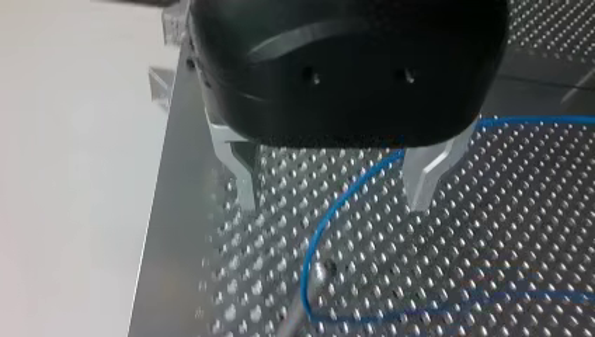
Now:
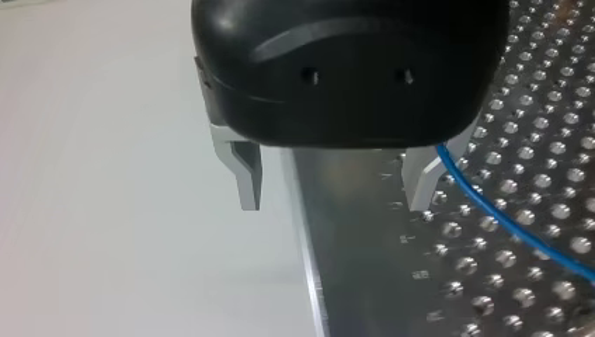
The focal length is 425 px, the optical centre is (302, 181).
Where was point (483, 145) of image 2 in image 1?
[281, 210]
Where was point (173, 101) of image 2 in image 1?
[90, 124]
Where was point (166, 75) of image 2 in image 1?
[92, 100]
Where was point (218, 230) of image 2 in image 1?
[88, 228]
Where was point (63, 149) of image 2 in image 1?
[2, 144]
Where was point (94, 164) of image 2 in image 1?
[20, 161]
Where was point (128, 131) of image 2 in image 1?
[51, 140]
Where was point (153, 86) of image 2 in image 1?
[80, 107]
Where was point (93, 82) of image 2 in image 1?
[37, 93]
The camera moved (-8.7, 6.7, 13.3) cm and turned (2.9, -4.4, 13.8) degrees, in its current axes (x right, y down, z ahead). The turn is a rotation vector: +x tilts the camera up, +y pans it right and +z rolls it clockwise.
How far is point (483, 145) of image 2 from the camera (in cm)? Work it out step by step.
Match in image 1: (281, 210)
Lens distortion: small
With the camera's turn undone = (281, 210) rotated by (-2.9, 4.4, -13.8) degrees = (323, 232)
Parallax in x = 323 − 483 = -160 px
Pixels from centre = 323 − 302 = 21 px
Depth = (focal length × move right − pixels from centre × move ahead) ÷ parallax = (425 × (-8.7) − 21 × 13.3) ÷ (-160) = (-3697.5 − 279.3) ÷ (-160) = -3976.8 ÷ (-160) = 24.9 cm
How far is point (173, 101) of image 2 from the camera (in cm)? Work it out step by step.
Match in image 1: (90, 124)
Lens distortion: small
With the camera's turn undone = (90, 124) rotated by (-2.9, 4.4, -13.8) degrees = (125, 194)
Parallax in y = 194 − 101 = 93 px
Pixels from centre = 194 − 181 = 13 px
Depth = (focal length × move down − pixels from centre × move ahead) ÷ parallax = (425 × 6.7 − 13 × 13.3) ÷ 93 = (2847.5 − 172.9) ÷ 93 = 2674.6 ÷ 93 = 28.8 cm
